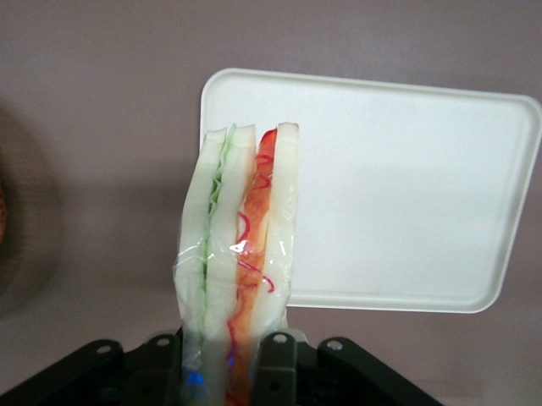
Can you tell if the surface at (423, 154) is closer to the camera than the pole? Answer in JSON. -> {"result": null}
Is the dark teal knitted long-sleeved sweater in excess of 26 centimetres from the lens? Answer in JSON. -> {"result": null}
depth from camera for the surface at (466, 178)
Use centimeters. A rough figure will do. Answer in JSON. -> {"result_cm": 39}
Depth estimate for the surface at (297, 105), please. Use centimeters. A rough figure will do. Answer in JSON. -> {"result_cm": 36}
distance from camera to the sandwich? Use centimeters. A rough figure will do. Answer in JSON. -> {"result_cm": 13}
